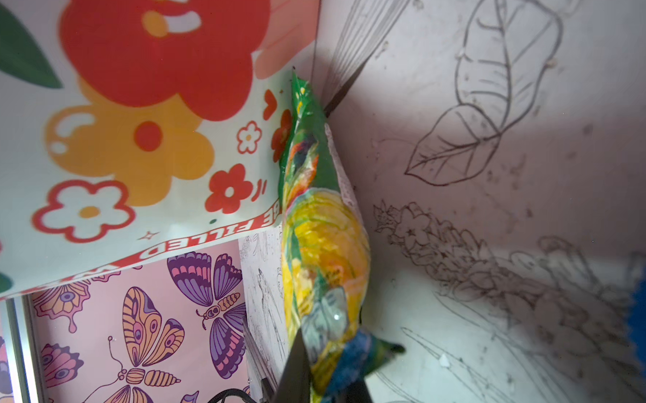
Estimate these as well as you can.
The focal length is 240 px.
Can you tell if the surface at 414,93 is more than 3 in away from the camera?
Yes.
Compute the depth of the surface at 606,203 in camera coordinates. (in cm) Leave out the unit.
6.2
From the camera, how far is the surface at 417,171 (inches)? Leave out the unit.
4.3
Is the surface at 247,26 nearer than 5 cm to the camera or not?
No.
